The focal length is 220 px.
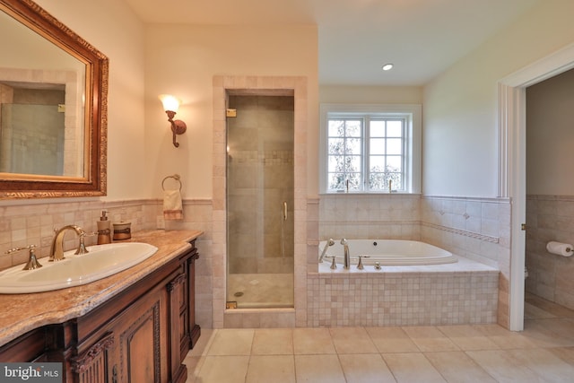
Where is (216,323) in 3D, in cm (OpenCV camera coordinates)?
(-63, 117, 199)

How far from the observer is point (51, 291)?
790 millimetres

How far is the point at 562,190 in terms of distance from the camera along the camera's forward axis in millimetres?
2303

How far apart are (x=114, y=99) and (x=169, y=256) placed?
1277mm

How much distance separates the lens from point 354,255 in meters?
2.98

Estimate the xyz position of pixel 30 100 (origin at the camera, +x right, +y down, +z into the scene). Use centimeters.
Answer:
(-126, -45, 110)

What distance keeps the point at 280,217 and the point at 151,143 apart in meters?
1.37

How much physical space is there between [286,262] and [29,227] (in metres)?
1.76

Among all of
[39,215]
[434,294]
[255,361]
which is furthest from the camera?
[434,294]

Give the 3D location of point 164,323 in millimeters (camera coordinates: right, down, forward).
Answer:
(-688, 741, 1255)

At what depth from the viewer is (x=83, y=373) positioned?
0.73 metres

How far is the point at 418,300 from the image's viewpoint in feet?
6.57

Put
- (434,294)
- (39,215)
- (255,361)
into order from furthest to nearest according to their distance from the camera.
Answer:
1. (434,294)
2. (255,361)
3. (39,215)

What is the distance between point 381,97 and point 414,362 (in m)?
2.99

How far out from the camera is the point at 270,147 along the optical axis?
232 centimetres

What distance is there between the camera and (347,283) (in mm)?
1985

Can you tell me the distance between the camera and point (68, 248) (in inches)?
50.3

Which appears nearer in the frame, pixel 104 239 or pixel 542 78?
pixel 104 239

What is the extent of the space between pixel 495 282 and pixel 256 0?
3144mm

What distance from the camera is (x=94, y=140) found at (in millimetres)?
1449

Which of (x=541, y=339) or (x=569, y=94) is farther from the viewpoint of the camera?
(x=569, y=94)

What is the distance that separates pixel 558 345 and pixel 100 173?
362 cm
